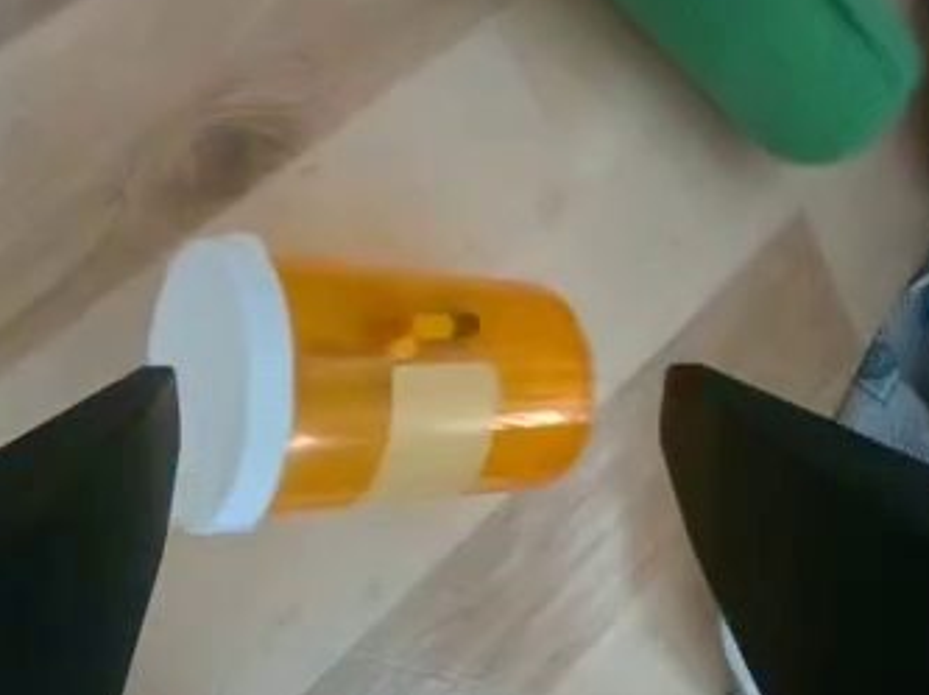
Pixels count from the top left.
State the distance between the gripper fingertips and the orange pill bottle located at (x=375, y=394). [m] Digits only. 0.027
